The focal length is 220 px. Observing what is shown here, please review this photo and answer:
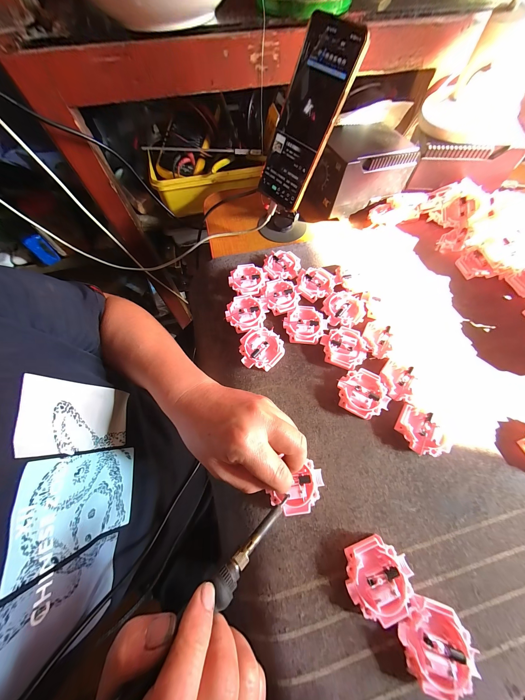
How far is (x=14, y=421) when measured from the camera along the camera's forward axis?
0.525 feet

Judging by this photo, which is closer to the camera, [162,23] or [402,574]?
[402,574]

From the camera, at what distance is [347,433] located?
0.246 m

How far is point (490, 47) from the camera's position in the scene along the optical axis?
315mm

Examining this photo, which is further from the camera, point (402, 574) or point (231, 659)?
point (402, 574)

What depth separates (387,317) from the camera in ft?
0.966

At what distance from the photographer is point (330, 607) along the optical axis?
18.9 centimetres

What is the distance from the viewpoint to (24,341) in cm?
18.2

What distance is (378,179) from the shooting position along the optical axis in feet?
1.163

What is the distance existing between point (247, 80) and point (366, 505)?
56.4 cm

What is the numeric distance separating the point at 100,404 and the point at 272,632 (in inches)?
10.10

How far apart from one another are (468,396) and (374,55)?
1.641 ft

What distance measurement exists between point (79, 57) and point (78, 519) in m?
0.514

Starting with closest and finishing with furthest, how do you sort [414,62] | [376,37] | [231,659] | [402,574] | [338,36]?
[231,659] < [402,574] < [338,36] < [376,37] < [414,62]

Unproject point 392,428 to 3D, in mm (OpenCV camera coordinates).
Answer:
(143, 87, 246)

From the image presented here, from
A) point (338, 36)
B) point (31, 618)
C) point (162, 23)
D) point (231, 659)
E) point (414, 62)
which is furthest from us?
point (414, 62)

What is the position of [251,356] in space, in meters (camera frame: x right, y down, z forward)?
(-0.013, 0.008, 0.267)

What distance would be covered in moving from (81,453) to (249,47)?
530mm

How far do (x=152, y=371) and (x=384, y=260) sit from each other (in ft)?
1.193

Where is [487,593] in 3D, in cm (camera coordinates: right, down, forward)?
(19.5, 21.1, 19.4)

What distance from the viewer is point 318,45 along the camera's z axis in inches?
9.44

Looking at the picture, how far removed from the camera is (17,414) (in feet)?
0.535

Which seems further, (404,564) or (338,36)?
(338,36)
